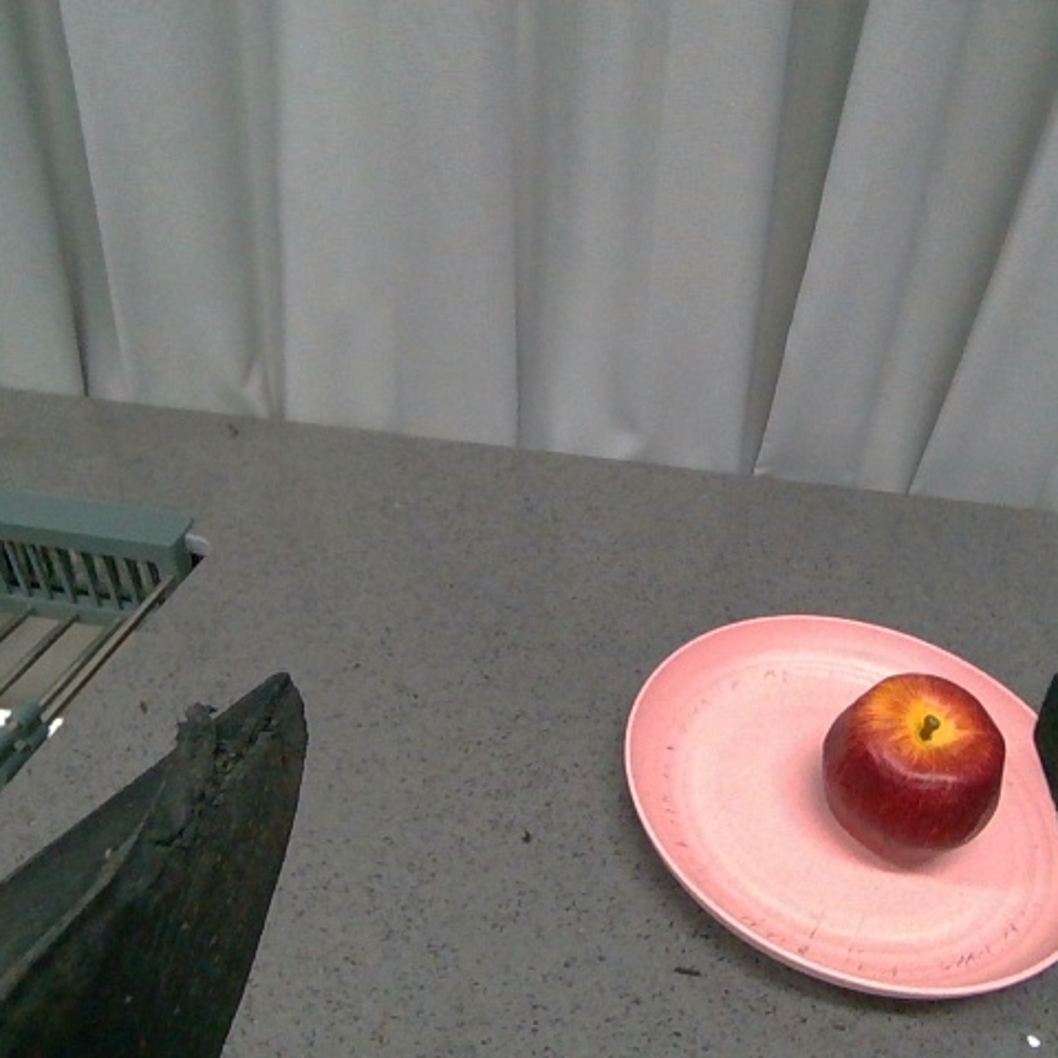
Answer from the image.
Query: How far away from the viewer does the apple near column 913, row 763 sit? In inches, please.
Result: 14.8 in, roughly.
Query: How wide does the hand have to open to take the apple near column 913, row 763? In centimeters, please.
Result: 8.4 cm or so.
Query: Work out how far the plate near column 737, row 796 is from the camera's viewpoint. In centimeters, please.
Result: Its depth is about 43.9 cm.
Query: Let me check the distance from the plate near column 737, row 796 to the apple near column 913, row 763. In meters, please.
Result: Close to 0.096 m.
